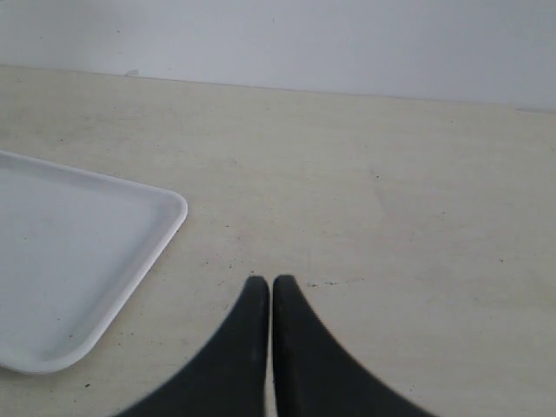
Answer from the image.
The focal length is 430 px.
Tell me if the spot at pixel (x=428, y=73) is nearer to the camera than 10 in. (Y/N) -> N
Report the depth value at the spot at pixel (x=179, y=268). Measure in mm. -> 350 mm
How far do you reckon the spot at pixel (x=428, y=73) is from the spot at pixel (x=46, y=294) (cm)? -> 57.0 cm
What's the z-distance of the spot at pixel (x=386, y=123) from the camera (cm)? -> 59.4 cm
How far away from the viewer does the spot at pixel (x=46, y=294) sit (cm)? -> 31.9 cm
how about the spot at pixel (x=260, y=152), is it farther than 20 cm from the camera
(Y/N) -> Y
